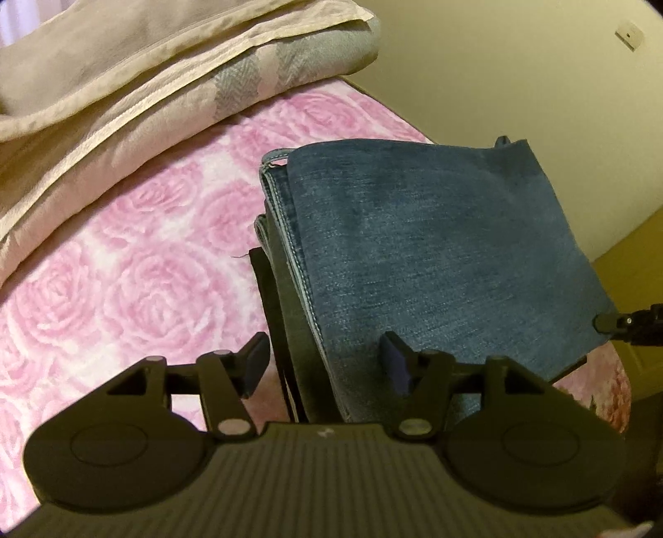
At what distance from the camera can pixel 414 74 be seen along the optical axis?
1.070 m

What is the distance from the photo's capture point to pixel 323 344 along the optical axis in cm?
15.9

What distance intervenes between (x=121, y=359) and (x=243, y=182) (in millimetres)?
219

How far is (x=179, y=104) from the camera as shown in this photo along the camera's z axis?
0.257 m

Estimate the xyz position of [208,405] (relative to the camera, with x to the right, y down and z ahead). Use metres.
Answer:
(-0.031, 0.034, 0.069)

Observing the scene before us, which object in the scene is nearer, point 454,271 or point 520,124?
point 454,271

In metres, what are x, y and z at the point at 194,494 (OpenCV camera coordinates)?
(-0.023, 0.039, 0.040)

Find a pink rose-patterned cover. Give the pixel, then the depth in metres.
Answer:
[137, 265], 0.255 metres

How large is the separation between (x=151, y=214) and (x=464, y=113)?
123.1 centimetres

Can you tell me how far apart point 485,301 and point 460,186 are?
9.9 centimetres

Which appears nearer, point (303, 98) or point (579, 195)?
point (303, 98)

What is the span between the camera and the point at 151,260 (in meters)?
0.260

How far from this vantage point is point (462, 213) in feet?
0.723

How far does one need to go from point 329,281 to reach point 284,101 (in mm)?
330

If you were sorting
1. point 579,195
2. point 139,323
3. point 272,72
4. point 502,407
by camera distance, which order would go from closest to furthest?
point 502,407
point 139,323
point 272,72
point 579,195

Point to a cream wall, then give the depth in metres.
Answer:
(518, 73), 0.787 metres

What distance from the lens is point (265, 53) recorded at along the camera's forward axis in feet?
0.973

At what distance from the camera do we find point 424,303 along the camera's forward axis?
174 mm

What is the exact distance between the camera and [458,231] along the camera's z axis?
211 mm

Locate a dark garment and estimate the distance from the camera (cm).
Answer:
(269, 315), 25.5 cm
